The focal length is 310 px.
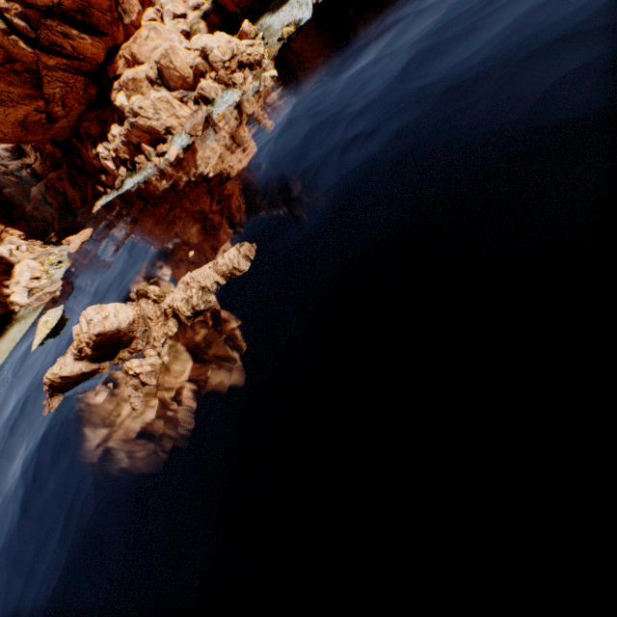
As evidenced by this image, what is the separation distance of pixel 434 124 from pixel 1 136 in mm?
65035

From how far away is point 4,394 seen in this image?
26984 millimetres

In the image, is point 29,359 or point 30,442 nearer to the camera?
point 30,442

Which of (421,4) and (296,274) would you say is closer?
(296,274)

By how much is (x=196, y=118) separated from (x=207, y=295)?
3223 cm

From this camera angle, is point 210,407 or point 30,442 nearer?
point 210,407

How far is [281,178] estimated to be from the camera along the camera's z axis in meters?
18.7

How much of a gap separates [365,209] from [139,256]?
21.6 metres

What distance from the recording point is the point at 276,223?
53.1ft

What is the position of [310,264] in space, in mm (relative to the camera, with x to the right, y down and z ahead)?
(99, -1808, 12719)

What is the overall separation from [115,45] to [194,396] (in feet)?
189

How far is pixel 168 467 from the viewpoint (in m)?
11.2

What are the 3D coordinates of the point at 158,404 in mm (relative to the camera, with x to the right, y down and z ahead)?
(-6568, 4203, 13516)

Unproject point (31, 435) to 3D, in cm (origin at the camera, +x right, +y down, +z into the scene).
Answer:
(-1731, 792, 1927)

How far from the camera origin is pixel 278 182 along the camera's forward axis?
18.7 m

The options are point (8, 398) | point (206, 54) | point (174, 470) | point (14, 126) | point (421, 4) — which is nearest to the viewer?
point (174, 470)

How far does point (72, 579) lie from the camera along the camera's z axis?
10.9m

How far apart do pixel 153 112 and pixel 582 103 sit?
48.9 m

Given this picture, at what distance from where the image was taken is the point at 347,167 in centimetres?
1516

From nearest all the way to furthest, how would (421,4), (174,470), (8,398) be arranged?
(174,470) < (421,4) < (8,398)

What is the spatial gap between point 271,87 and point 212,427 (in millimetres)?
33867

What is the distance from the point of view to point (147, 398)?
14.3m

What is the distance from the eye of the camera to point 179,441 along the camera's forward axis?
37.9 ft
